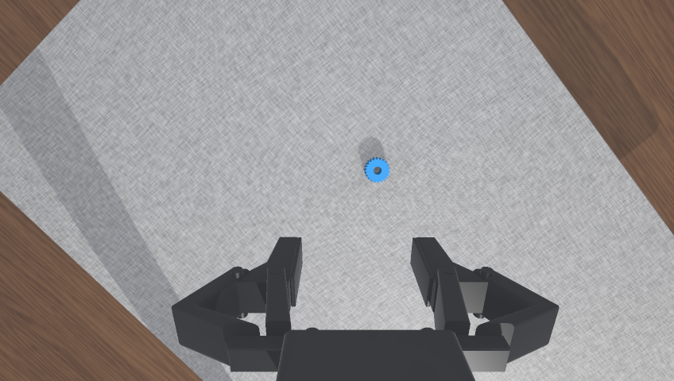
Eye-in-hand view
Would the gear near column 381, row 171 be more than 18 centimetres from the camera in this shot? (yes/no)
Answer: Yes
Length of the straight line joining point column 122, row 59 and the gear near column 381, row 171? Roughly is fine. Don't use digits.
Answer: Thirty-seven centimetres
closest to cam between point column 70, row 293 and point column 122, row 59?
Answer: Point column 122, row 59
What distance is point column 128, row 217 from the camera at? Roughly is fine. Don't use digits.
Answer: Forty-eight centimetres
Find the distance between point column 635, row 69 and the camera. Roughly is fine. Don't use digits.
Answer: One hundred four centimetres
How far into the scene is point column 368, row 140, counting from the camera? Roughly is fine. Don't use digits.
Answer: Forty-six centimetres
